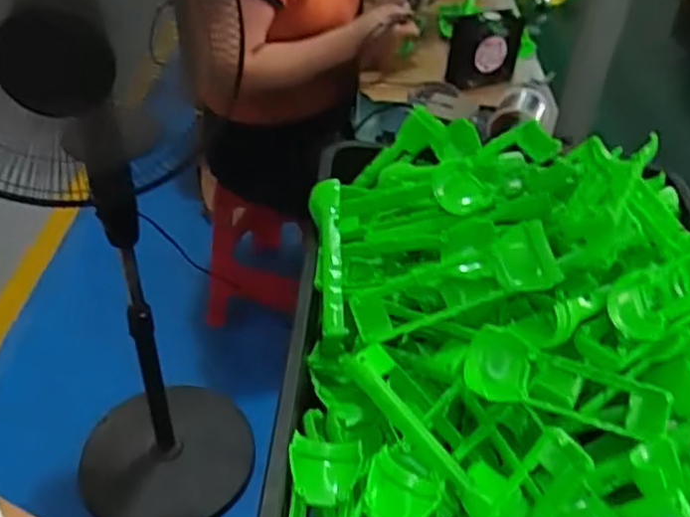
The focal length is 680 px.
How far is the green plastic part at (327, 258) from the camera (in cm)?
62.4
